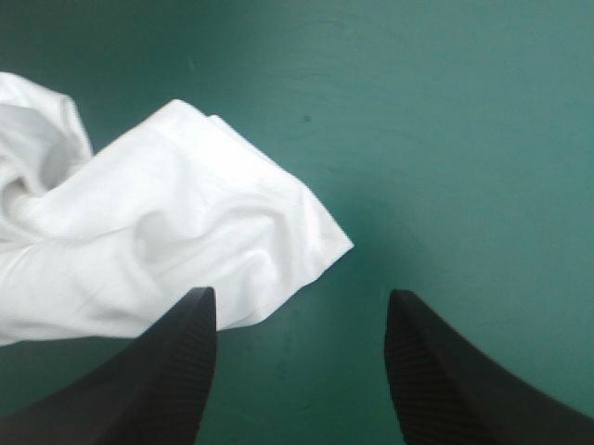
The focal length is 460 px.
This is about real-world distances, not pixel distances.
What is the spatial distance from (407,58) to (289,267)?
0.130m

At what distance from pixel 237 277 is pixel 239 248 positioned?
0.015 meters

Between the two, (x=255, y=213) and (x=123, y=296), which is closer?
(x=123, y=296)

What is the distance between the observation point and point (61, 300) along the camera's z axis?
19.0 cm

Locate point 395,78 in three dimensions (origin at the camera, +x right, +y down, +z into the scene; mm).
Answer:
(54, -67, 250)

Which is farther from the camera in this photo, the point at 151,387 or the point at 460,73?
the point at 460,73

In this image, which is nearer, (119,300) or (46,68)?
(119,300)

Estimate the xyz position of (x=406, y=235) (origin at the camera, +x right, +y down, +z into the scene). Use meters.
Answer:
(0.059, 0.019, 0.246)

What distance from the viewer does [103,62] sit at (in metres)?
0.268

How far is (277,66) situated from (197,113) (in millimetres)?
52

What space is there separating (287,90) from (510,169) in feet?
0.415

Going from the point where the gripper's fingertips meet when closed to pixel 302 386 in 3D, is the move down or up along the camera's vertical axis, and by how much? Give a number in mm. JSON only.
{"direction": "down", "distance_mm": 68}

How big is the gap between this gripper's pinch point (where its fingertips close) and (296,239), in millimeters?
121

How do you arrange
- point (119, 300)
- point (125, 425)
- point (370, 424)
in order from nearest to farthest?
point (125, 425) < point (119, 300) < point (370, 424)

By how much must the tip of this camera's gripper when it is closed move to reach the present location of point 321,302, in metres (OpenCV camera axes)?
(0.013, 0.023, 0.127)

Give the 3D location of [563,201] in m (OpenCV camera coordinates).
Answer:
(0.137, 0.000, 0.237)

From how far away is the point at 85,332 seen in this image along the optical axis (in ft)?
0.645

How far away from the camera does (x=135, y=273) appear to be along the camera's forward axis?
0.191m

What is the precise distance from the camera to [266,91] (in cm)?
25.8

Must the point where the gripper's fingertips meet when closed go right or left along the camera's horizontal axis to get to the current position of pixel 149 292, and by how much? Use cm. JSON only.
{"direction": "left", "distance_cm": 6.2}

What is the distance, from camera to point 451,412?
0.077 metres

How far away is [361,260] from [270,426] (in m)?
0.103

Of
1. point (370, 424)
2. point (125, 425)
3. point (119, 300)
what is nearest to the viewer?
point (125, 425)

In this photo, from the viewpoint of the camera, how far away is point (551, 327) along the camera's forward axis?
0.235 metres

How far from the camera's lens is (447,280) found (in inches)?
9.53

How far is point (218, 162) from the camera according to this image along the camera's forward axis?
0.251m

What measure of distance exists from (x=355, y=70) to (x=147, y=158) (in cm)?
12.4
